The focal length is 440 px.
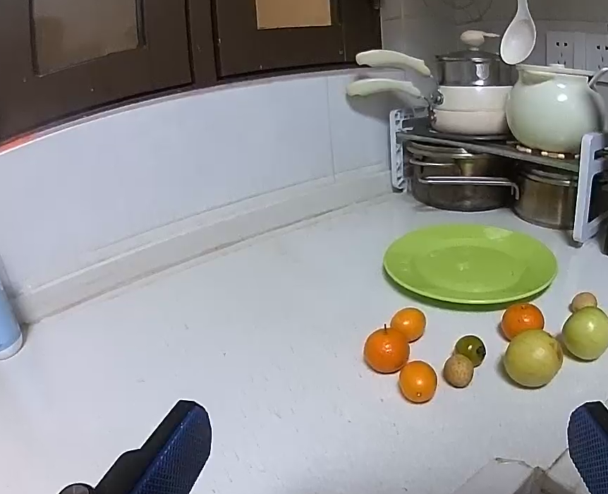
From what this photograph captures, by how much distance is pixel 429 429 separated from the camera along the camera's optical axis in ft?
0.988

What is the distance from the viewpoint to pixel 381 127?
2.686ft

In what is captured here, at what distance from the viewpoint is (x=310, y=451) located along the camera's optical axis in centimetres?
30.3

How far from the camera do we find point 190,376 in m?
0.408

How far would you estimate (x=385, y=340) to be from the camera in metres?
0.367

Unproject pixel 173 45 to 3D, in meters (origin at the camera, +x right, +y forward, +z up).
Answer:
(-0.225, 0.638, 0.327)

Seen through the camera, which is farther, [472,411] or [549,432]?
[472,411]

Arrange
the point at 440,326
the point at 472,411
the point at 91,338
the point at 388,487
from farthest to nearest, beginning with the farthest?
the point at 91,338 → the point at 440,326 → the point at 472,411 → the point at 388,487

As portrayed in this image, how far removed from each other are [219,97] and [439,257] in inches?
16.14

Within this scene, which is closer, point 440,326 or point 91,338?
point 440,326

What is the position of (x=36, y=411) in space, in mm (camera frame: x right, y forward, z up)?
(-297, 378, -162)

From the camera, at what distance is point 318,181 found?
0.781 m

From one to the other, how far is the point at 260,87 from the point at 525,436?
2.016ft

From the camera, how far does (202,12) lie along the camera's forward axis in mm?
642

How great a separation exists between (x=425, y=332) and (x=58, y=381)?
1.350 feet

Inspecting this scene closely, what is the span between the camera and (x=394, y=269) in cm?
51.3

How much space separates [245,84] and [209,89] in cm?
6.1

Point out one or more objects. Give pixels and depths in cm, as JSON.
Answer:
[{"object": "empty green plate", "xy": [470, 264], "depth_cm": 52.8}, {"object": "pot rack", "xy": [592, 164], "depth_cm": 48.5}]
